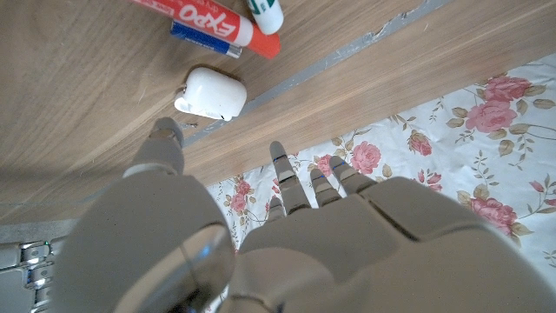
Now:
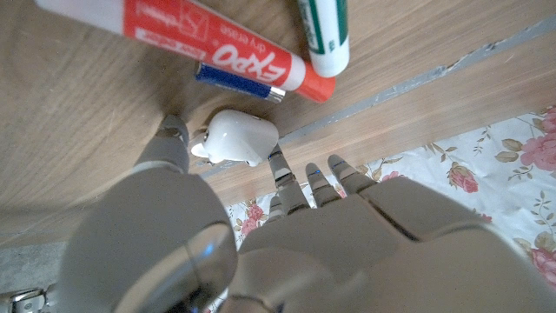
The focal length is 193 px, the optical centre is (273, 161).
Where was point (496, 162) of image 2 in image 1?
[447, 128]
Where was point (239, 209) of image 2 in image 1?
[228, 185]
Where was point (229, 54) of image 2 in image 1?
[191, 11]
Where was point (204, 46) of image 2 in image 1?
[172, 5]
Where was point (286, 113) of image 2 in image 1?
[251, 73]
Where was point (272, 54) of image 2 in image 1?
[223, 14]
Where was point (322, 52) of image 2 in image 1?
[258, 12]
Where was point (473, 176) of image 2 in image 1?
[428, 141]
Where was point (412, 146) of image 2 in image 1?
[378, 117]
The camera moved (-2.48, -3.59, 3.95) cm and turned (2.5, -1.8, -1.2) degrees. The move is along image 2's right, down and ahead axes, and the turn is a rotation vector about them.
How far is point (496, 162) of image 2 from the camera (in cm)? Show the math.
In image 1: (447, 128)
Lens distortion: small
Without the rotation = (447, 128) rotated by (-2.5, 1.8, 1.2) degrees = (458, 140)
Disparity in x = 458 - 496 = -38 px
Pixels from centre = 458 - 273 = 185 px
Depth = (focal length * move right - pixels from centre * move ahead) / disparity = (193 * (-2.48) - 185 * 3.95) / (-38) = (-478.64 - 730.75) / (-38) = -1209.39 / (-38) = 31.8 cm
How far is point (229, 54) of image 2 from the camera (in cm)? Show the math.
In image 1: (191, 11)
Lens distortion: small, but non-square pixels can throw off triangulation
Depth ~ 7.6 cm
